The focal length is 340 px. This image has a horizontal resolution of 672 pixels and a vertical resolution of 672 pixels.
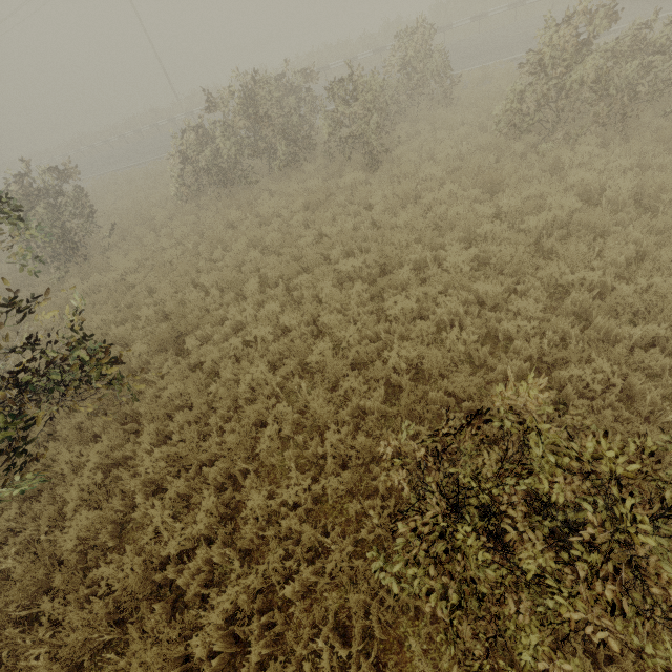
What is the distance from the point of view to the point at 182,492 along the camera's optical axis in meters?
5.29

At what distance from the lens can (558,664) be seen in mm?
1707

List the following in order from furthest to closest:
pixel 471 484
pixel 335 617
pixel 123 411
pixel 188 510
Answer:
pixel 123 411 → pixel 188 510 → pixel 335 617 → pixel 471 484

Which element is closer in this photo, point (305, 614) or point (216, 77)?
point (305, 614)

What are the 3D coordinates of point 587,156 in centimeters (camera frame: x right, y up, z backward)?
(602, 428, -804)

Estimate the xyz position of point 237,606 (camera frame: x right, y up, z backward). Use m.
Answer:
(-1.27, -3.50, -4.35)

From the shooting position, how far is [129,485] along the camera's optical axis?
563 cm

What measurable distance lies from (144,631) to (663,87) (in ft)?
47.7

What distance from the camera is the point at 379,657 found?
3.66 metres

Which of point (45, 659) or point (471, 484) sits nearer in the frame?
point (471, 484)

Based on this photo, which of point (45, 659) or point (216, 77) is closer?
point (45, 659)

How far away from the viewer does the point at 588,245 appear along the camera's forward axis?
677cm

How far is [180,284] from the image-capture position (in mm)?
9945

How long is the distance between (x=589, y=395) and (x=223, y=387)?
5903 mm

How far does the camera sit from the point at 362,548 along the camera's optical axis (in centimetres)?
439

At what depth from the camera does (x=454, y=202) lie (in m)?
8.81

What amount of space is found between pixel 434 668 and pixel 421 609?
478 millimetres

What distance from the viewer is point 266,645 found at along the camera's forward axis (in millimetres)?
3906

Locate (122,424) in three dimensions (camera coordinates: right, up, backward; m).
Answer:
(-4.59, -1.91, -7.21)

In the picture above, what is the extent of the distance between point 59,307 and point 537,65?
16.3 meters

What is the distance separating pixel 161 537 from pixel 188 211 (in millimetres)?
12122

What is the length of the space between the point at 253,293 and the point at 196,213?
7.45 meters

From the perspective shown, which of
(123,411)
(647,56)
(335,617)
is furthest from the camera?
(647,56)
